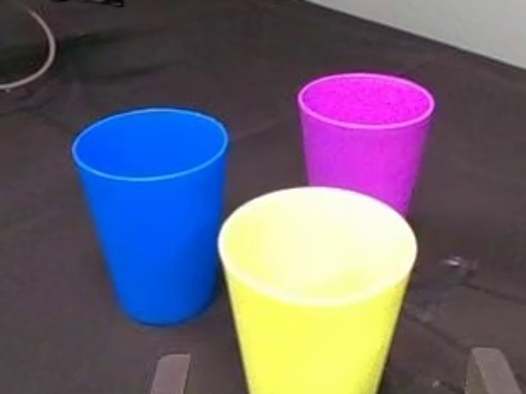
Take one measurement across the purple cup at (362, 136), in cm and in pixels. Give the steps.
True size: about 5.9 cm
Opposite edges: (301, 121), (424, 152)
Size in the image = sqrt((424 - 301)^2 + (152 - 121)^2) = 127 px
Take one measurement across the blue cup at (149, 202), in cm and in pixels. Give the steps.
True size: about 9.6 cm
Opposite edges: (149, 108), (149, 324)
Size in the image = 324 - 108 = 216 px
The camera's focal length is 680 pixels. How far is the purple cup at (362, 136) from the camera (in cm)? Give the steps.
Distance from the camera = focal length * true size / size in the image = 680 * 5.9 / 127 = 31.6 cm
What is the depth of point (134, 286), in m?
0.287
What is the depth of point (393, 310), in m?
0.208
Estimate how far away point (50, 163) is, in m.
0.428
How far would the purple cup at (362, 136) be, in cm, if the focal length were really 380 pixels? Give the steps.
Distance from the camera = focal length * true size / size in the image = 380 * 5.9 / 127 = 17.7 cm
